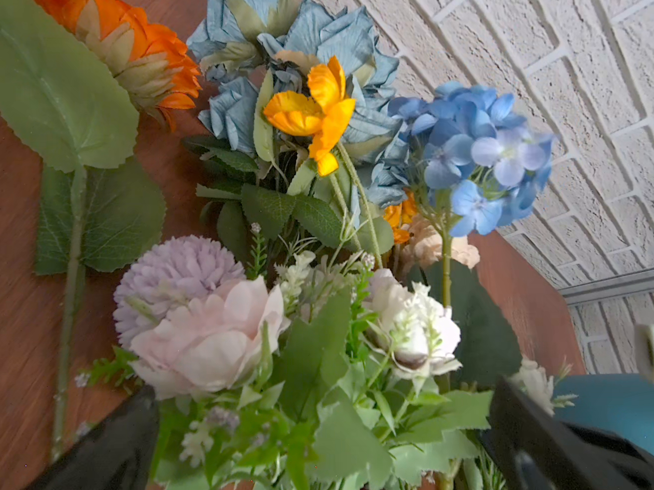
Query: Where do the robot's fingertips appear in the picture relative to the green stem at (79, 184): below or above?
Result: The robot's fingertips appear below the green stem at (79, 184) in the picture.
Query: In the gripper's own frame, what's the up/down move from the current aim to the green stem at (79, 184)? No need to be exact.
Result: Should be 21 mm up.
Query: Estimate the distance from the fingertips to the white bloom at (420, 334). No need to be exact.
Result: Something like 77 mm.
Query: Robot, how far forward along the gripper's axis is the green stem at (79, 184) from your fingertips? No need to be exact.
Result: 96 mm in the pointing direction.
